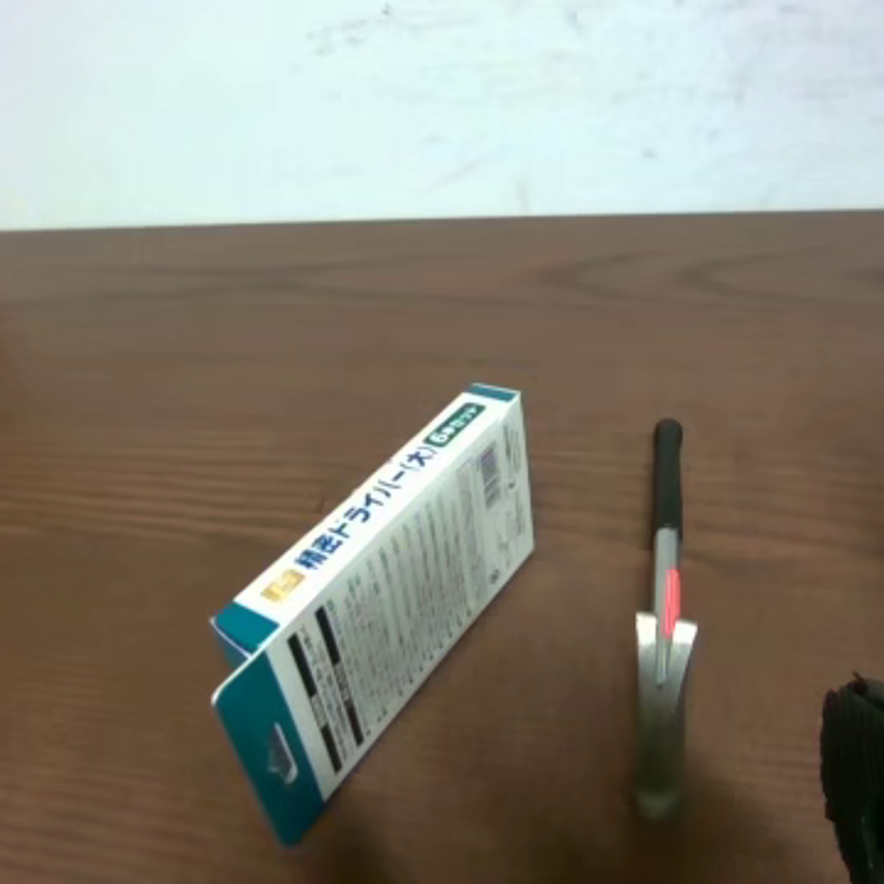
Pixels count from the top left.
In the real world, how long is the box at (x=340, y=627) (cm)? 14.6
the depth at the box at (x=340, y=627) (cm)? 23.0
